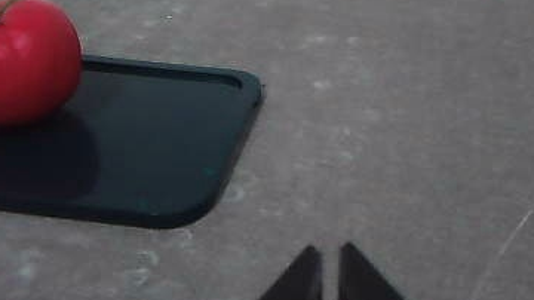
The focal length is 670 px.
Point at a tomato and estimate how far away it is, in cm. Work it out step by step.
Position in the image: (3, 60)
Opposite edges: (2, 0), (2, 125)
Apparent span = 125 - 0 = 125 px
Actual span ~ 7.0 cm
Depth = focal length * actual span / apparent span = 670 * 7.0 / 125 = 37.5 cm
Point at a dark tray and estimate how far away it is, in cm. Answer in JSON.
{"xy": [141, 149], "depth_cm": 38.2}
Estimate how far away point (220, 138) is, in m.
0.40
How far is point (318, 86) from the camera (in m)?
0.47
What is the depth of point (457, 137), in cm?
42.2
